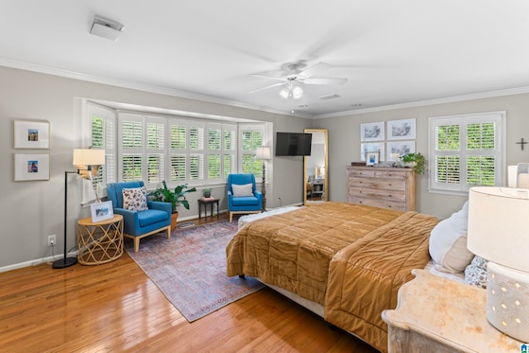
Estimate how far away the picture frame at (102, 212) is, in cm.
348.8
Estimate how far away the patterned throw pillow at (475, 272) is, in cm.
154.9
